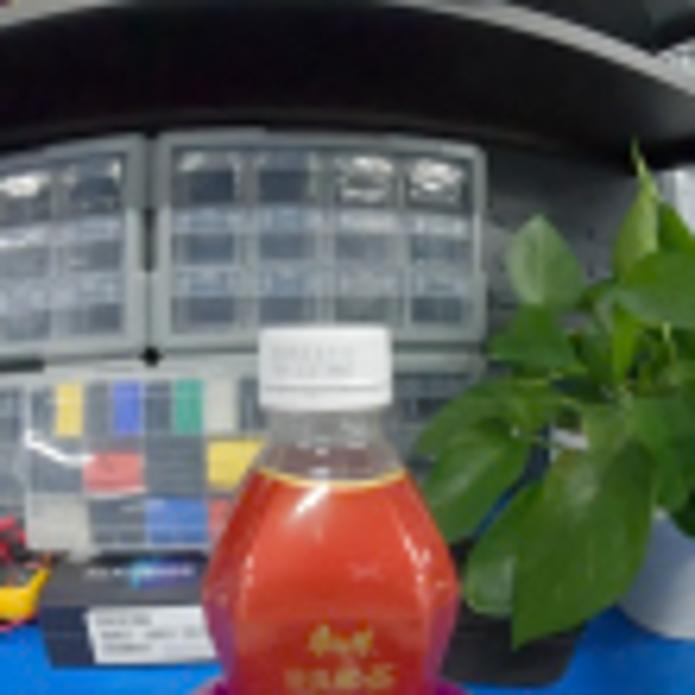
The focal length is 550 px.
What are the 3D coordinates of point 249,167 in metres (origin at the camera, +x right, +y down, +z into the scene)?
(-0.077, -0.149, 0.429)

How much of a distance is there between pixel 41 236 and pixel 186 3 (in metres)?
0.227

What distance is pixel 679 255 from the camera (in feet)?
0.897

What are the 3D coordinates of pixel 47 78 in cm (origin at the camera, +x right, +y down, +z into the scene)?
(-24.3, -24.1, 37.2)

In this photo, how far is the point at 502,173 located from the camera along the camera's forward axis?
644 millimetres

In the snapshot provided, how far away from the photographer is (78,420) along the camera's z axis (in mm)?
375

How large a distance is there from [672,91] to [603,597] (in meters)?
0.410

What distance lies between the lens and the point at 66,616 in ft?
0.964

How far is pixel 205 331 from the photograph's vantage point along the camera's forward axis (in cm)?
43.2

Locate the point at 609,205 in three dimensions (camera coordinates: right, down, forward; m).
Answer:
(0.353, -0.207, 0.675)

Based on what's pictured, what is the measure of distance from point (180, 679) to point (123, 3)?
441 millimetres

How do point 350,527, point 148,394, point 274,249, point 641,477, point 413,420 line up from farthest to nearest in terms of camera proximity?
point 413,420
point 274,249
point 148,394
point 641,477
point 350,527

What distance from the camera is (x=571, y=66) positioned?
377mm

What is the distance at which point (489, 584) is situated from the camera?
0.245 metres

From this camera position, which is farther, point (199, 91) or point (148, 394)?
point (199, 91)

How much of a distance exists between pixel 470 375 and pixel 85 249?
1.130 ft

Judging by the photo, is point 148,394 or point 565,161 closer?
point 148,394

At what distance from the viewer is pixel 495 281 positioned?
2.026 feet

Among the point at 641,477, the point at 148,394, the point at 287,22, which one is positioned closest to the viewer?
the point at 641,477

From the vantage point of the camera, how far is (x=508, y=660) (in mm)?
289

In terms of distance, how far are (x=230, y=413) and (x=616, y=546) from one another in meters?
0.278

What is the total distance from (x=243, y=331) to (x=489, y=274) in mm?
308

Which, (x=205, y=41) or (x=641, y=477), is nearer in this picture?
(x=641, y=477)
